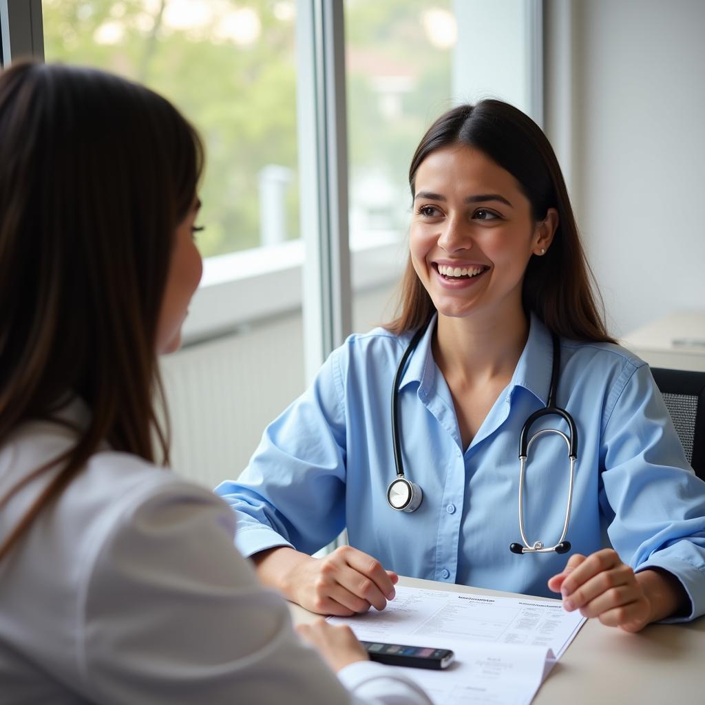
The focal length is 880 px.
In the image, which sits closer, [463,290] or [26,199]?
[26,199]

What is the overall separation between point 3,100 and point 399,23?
6036mm

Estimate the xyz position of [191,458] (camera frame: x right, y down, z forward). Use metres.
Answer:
(-0.55, 0.36, 3.00)

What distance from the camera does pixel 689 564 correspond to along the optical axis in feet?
3.91

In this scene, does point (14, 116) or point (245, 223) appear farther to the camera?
point (245, 223)

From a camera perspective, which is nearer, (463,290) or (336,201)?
(463,290)

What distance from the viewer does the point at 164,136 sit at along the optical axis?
0.71 meters

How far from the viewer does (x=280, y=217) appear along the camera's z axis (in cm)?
502

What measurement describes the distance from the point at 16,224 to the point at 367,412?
0.95 meters

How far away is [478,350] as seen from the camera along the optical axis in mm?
1570

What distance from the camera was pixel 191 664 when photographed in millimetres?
618

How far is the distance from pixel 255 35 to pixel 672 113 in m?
2.07

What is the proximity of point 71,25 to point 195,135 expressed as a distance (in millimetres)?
2323

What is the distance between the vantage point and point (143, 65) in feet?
13.1

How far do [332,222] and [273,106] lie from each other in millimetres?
3075

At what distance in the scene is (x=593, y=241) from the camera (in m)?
3.28

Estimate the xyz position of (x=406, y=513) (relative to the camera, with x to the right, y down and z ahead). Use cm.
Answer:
(9, 27, 146)

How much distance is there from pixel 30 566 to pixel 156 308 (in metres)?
0.23

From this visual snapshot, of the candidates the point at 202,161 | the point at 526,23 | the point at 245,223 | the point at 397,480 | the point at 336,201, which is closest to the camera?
the point at 202,161

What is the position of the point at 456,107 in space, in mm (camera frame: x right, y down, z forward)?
(184, -435, 1570)

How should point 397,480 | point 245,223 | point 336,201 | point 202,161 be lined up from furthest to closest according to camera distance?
point 245,223, point 336,201, point 397,480, point 202,161

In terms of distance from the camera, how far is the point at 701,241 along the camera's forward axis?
3.09 metres

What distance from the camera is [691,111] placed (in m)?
3.04
